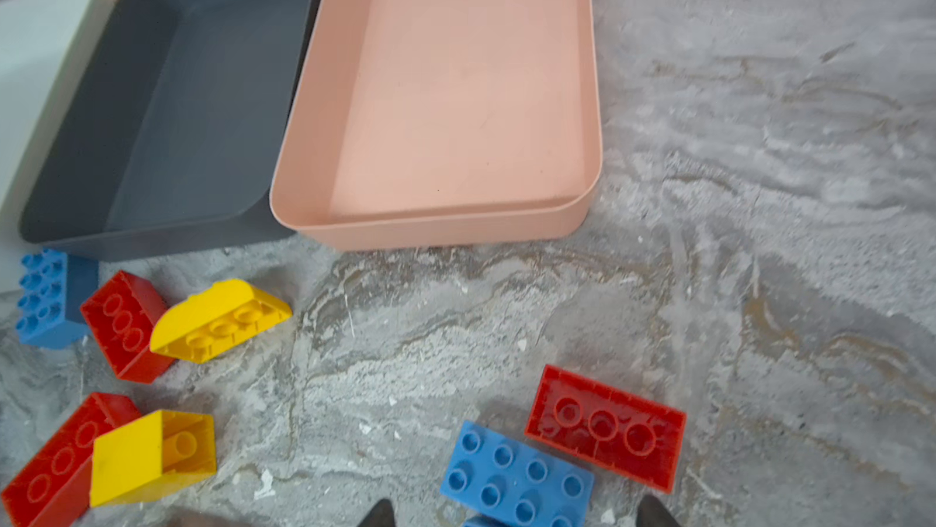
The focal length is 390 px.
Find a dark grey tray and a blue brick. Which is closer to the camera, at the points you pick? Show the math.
Dark grey tray: at (155, 178), depth ≈ 30.1 cm
Blue brick: at (525, 488), depth ≈ 17.3 cm
Comparison: 17.3 < 30.1
Closer: blue brick
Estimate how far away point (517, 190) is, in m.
0.241
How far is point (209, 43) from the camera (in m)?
0.348
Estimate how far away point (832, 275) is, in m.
0.197
